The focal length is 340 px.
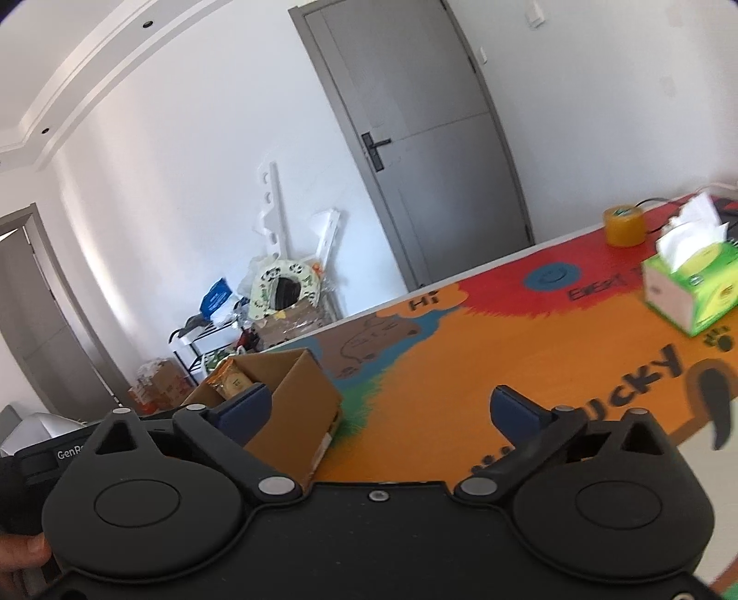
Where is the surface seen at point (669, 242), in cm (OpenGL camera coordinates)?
(31.6, 6.8, -27.2)

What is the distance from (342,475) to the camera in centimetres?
31.4

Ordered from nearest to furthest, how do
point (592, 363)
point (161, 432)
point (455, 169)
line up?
point (161, 432), point (592, 363), point (455, 169)

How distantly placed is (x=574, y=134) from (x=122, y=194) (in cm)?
259.7

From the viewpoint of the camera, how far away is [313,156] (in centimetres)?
178.0

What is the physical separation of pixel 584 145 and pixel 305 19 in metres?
1.622

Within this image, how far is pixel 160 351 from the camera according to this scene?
7.518ft

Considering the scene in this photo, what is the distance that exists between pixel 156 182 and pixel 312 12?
1.414 m

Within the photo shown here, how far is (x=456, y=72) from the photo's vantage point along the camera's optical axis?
5.215 feet

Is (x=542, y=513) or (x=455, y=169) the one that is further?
(x=455, y=169)

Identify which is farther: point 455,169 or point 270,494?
point 455,169

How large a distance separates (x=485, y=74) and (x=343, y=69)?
0.780 meters

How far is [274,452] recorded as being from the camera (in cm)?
27.4

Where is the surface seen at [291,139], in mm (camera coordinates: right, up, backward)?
(-485, 922, -1736)

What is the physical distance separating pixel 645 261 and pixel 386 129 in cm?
171.2

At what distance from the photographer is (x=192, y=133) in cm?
167.7

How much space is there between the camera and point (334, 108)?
65.87 inches

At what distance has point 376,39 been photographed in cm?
150.9

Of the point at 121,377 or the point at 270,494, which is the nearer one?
the point at 270,494

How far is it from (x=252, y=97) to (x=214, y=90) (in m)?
0.262

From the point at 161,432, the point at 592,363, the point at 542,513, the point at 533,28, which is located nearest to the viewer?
the point at 542,513

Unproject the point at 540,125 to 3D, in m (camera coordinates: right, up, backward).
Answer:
(0.721, 0.796, -1.268)

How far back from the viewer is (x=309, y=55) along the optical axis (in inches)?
60.45
